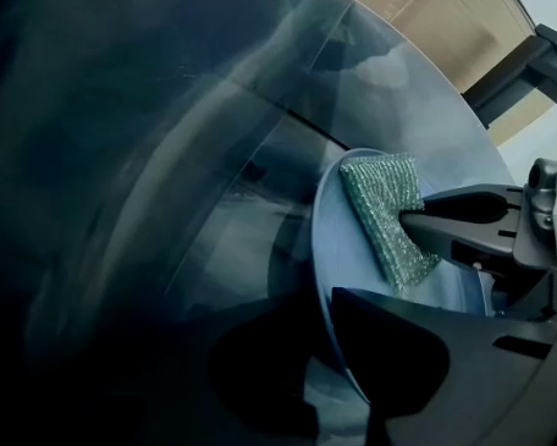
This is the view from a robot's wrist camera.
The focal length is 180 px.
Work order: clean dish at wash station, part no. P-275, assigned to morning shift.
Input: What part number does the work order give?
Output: The work order gives part number P-275.
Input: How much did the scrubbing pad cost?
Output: The photo can't show what the pad cost, so I can't tell.
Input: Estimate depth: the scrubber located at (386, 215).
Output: 14.2 cm
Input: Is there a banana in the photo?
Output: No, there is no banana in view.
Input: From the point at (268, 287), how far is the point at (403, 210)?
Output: 13.5 cm
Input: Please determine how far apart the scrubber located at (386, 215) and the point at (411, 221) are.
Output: 2.2 cm
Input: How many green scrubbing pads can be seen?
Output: Just one.
